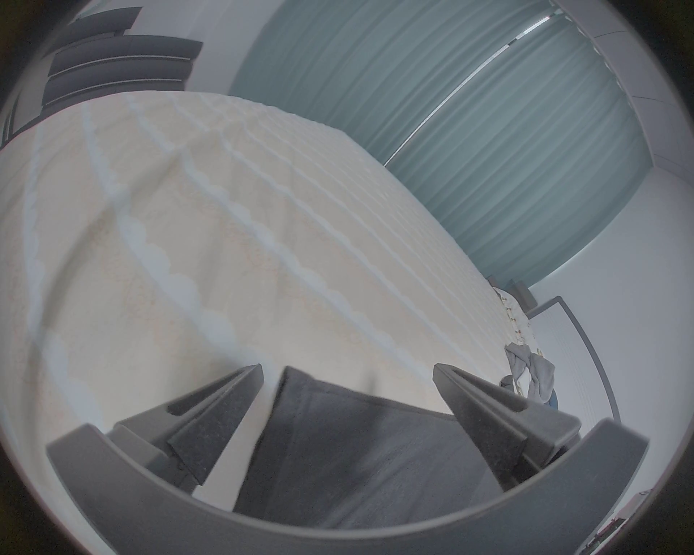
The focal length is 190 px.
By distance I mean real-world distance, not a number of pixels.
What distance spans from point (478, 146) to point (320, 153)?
1.361 meters

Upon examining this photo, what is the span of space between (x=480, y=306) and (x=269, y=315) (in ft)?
2.079

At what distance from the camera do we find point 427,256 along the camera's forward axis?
402 mm

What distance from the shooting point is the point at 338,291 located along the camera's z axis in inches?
6.37

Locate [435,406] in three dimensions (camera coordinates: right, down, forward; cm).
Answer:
(8.8, 12.8, 15.2)

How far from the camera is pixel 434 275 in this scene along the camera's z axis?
14.14 inches

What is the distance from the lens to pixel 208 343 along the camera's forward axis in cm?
7.9

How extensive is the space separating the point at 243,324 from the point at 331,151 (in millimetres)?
497

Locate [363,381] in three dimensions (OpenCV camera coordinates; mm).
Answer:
(13, 75, 125)

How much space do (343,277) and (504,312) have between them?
1.304 metres

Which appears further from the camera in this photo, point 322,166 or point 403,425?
point 322,166

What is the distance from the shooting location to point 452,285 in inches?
16.03

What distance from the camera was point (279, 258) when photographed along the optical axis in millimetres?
141

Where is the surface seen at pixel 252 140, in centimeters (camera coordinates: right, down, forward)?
(-14.1, -21.0, 22.8)

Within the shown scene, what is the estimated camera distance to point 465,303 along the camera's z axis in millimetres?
408

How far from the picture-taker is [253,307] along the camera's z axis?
10.7cm

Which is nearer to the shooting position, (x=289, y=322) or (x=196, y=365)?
(x=196, y=365)

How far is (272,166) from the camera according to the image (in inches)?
8.39

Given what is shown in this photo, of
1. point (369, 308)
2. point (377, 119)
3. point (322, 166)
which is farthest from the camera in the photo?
point (377, 119)

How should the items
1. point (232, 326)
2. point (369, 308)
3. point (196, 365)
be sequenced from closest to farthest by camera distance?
point (196, 365), point (232, 326), point (369, 308)

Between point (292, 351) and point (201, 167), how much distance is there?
0.186m

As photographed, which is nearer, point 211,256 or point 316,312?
point 211,256

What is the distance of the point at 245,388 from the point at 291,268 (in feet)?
0.302
